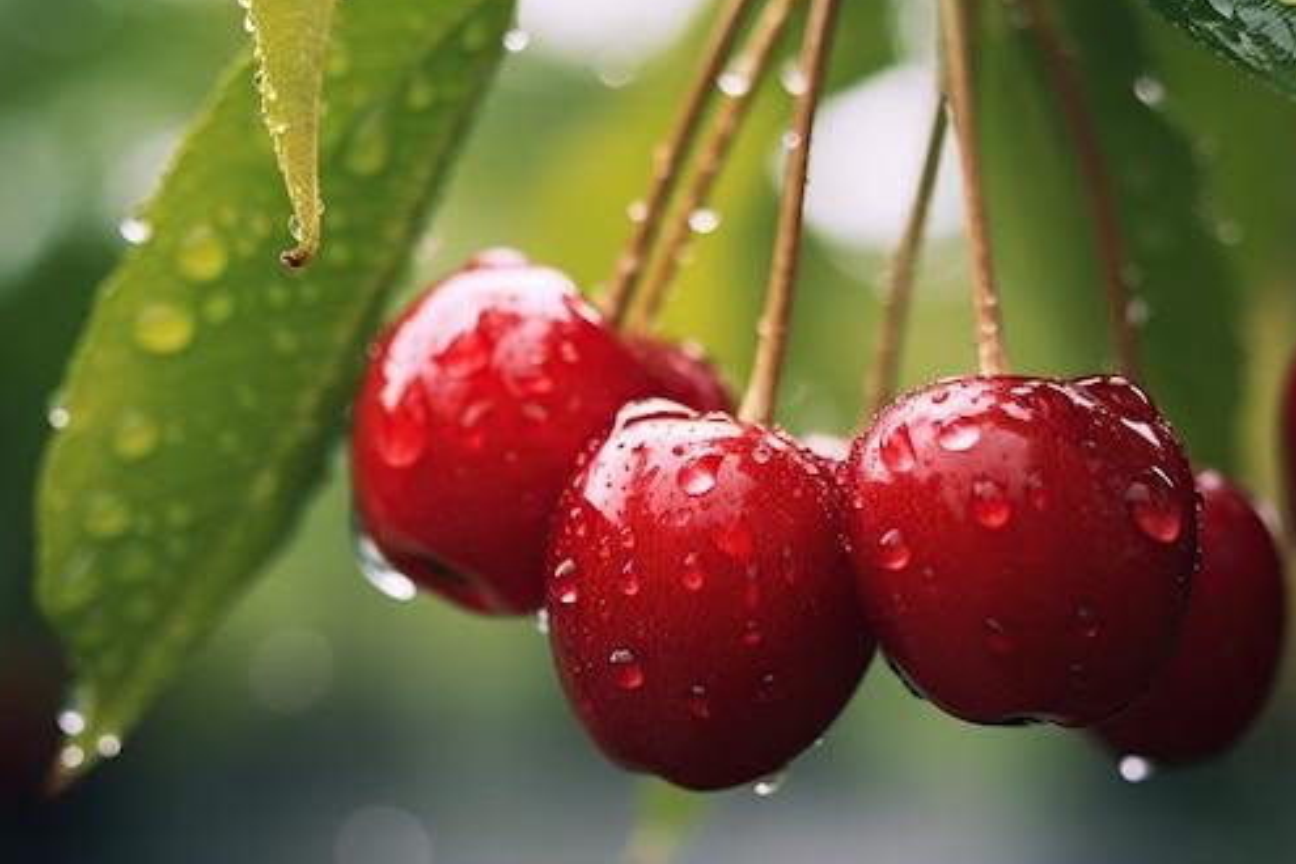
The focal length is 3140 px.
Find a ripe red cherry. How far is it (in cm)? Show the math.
Pixel: (702, 598)
Edge pixels: (676, 407), (729, 786)
Size in pixels = √((729 - 676)² + (786 - 407)²) = 383 px
True size ≈ 2.3 cm
Depth = focal length · true size / size in pixels = 3140 · 2.3 / 383 = 18.9 cm
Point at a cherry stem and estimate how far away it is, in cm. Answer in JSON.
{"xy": [1087, 171], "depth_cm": 22.6}
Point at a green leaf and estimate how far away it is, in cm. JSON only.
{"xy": [242, 346], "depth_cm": 21.6}
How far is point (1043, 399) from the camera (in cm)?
18.3
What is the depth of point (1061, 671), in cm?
18.0
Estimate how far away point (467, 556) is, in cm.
19.9
